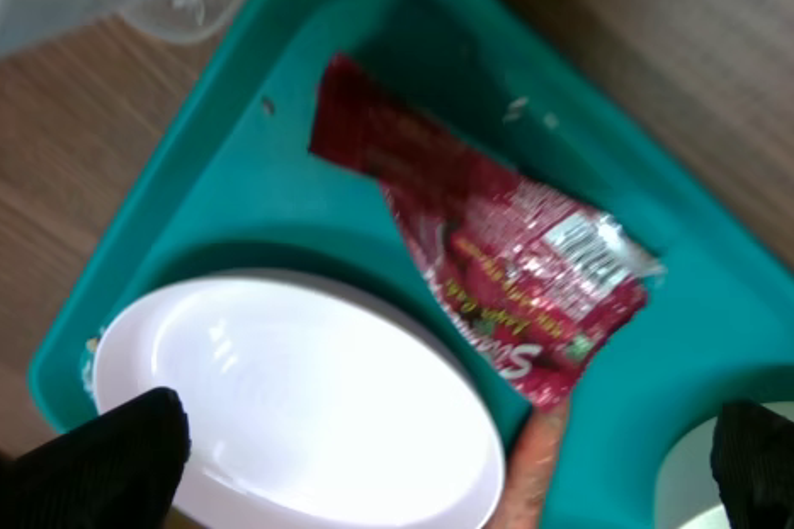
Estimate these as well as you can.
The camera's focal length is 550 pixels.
**To keep a napkin apart from the tray @ [237, 204], which side of the photo, right or left, should it be placed on?**
Right

**Which direction, left or right, would you tug the red wrapper to get it farther from the middle of the image?**
Right

**For the slowest grab of the red wrapper, should the gripper parked at the left or right edge of the picture be used?**
Left

**Sharing only one half of the picture, right or left, which half would mostly leave out the tray @ [237, 204]?**
Right

